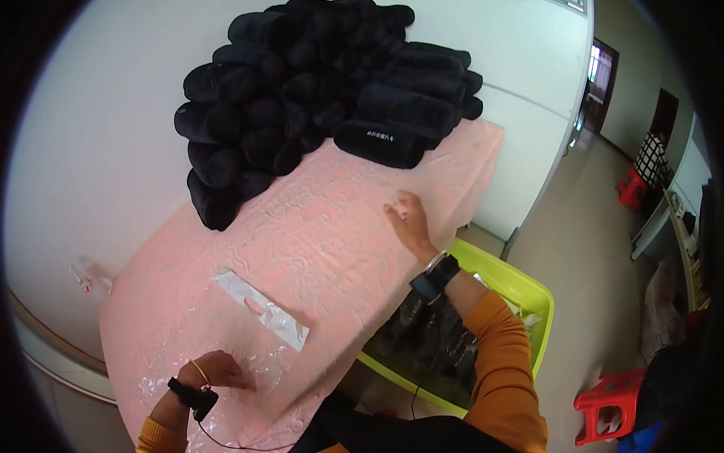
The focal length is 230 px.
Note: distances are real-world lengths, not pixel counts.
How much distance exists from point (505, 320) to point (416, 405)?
0.816 m

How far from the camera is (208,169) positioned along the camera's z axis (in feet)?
1.598

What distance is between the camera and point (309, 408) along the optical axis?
1.331 ft

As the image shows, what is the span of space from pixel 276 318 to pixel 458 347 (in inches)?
24.49

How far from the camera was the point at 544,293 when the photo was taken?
65.7 centimetres

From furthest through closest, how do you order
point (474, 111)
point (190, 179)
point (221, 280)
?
point (474, 111) → point (190, 179) → point (221, 280)

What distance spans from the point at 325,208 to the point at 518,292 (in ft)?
2.688

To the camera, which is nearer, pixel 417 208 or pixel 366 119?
pixel 417 208

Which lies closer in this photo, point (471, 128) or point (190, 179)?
point (190, 179)

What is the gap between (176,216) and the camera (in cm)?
66.4

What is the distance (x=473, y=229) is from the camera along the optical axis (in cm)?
138.1

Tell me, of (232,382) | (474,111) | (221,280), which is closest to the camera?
(232,382)

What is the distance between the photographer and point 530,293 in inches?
28.09

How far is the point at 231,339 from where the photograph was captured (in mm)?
385

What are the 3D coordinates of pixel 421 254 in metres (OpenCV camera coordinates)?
(0.106, 0.049, 0.405)

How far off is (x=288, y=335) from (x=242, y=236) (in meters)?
0.310

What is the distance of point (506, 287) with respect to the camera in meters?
0.820

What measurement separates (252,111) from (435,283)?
0.595 m

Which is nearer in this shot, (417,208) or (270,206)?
(417,208)

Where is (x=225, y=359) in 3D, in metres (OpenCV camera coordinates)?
(-0.244, 0.234, 0.314)

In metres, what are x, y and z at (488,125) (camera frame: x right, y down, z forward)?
(0.555, -0.449, 0.851)

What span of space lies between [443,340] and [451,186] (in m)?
0.514

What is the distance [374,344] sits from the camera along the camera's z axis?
0.890 meters
